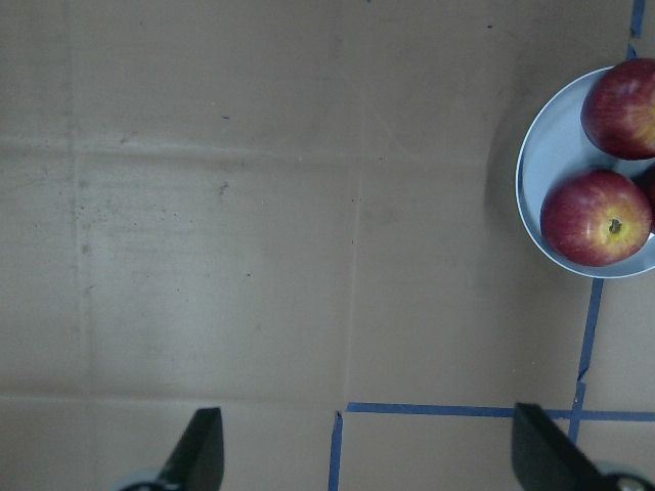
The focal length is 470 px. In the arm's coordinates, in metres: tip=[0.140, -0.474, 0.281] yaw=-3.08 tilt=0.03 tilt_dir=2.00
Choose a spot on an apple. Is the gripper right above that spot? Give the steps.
Apple: at (597, 214)
Spot straight below the gripper: (340, 272)
Gap right in the picture ≈ 0.196 m
Gap up in the picture ≈ 0.055 m
Picture right, in the arm's axes = (cos(yaw), sin(yaw)) = (cos(-3.08), sin(-3.08)) = (-0.998, -0.062)
Picture up, in the arm's axes = (-sin(yaw), cos(yaw)) = (0.062, -0.998)
Move = gap right · picture right + gap up · picture up = 0.196 · (-0.998, -0.062) + 0.055 · (0.062, -0.998) = (-0.192, -0.067) m
Goal = tip + move = (0.140, -0.474) + (-0.192, -0.067) = (-0.052, -0.541) m
Distance to move = √((-0.192)² + (-0.067)²) = 0.203 m
Lined up (within 0.02 m)? 0.203 ≥ 0.02, so no
